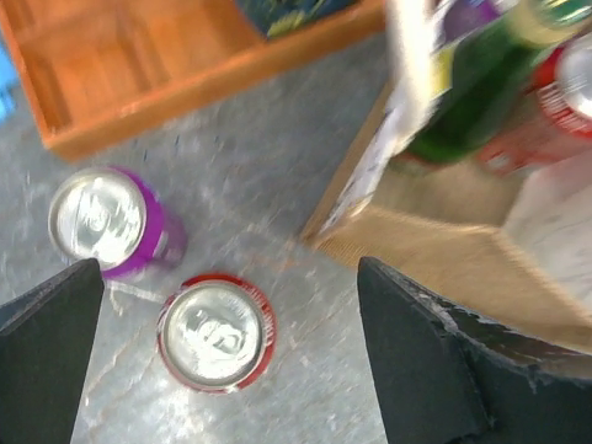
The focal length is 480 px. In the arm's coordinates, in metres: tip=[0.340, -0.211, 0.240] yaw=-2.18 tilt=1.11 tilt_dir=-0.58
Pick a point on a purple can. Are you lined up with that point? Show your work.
Purple can: pixel (108, 218)
Spot straight below the gripper: (239, 288)
Offset right in the image ~ -0.071 m
Offset up in the image ~ 0.038 m
Image right, in the arm's axes = (cos(yaw), sin(yaw)) = (cos(-2.18), sin(-2.18)) = (-0.572, -0.820)
Image up, in the arm's axes = (-sin(yaw), cos(yaw)) = (0.820, -0.572)
Move = offset right * image right + offset up * image up = -0.071 * (-0.572, -0.820) + 0.038 * (0.820, -0.572) = (0.072, 0.036) m
New position = tip + move = (0.340, -0.211) + (0.072, 0.036) = (0.412, -0.175) m
Distance to move = sqrt(0.072**2 + 0.036**2) = 0.080 m
Lined up (within 0.02 m)? 0.080 >= 0.02, so no
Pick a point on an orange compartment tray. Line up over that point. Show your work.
Orange compartment tray: pixel (113, 59)
Spot straight below the gripper: (239, 288)
Offset right in the image ~ -0.106 m
Offset up in the image ~ 0.193 m
Image right, in the arm's axes = (cos(yaw), sin(yaw)) = (cos(-2.18), sin(-2.18)) = (-0.572, -0.820)
Image up, in the arm's axes = (-sin(yaw), cos(yaw)) = (0.820, -0.572)
Move = offset right * image right + offset up * image up = -0.106 * (-0.572, -0.820) + 0.193 * (0.820, -0.572) = (0.219, -0.023) m
New position = tip + move = (0.340, -0.211) + (0.219, -0.023) = (0.559, -0.234) m
Distance to move = sqrt(0.219**2 + (-0.023)**2) = 0.220 m
Lined up before the move (within 0.02 m)? 0.220 >= 0.02, so no
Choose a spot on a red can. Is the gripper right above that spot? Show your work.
Red can: pixel (568, 114)
Spot straight below the gripper: (239, 288)
Offset right in the image ~ 0.186 m
Offset up in the image ~ 0.095 m
Image right, in the arm's axes = (cos(yaw), sin(yaw)) = (cos(-2.18), sin(-2.18)) = (-0.572, -0.820)
Image up, in the arm's axes = (-sin(yaw), cos(yaw)) = (0.820, -0.572)
Move = offset right * image right + offset up * image up = 0.186 * (-0.572, -0.820) + 0.095 * (0.820, -0.572) = (-0.028, -0.207) m
New position = tip + move = (0.340, -0.211) + (-0.028, -0.207) = (0.312, -0.418) m
Distance to move = sqrt((-0.028)**2 + (-0.207)**2) = 0.209 m
Lined up (within 0.02 m)? 0.209 >= 0.02, so no
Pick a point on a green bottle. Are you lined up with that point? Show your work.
Green bottle: pixel (494, 62)
Spot straight below the gripper: (239, 288)
Offset right in the image ~ 0.127 m
Offset up in the image ~ 0.107 m
Image right, in the arm's axes = (cos(yaw), sin(yaw)) = (cos(-2.18), sin(-2.18)) = (-0.572, -0.820)
Image up, in the arm's axes = (-sin(yaw), cos(yaw)) = (0.820, -0.572)
Move = offset right * image right + offset up * image up = 0.127 * (-0.572, -0.820) + 0.107 * (0.820, -0.572) = (0.015, -0.165) m
New position = tip + move = (0.340, -0.211) + (0.015, -0.165) = (0.355, -0.376) m
Distance to move = sqrt(0.015**2 + (-0.165)**2) = 0.166 m
Lined up (within 0.02 m)? 0.166 >= 0.02, so no
